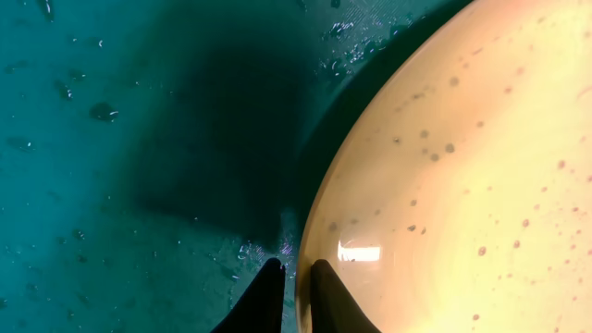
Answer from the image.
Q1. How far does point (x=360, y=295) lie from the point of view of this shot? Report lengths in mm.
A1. approximately 112 millimeters

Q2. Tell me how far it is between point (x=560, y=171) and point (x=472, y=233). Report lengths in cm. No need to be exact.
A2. approximately 4 centimeters

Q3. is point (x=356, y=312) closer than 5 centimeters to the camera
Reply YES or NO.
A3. NO

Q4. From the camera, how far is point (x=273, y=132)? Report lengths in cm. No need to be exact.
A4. approximately 9 centimeters

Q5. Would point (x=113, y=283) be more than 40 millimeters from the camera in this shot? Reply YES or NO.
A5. YES

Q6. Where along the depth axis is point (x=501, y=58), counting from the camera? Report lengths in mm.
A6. approximately 89 millimeters

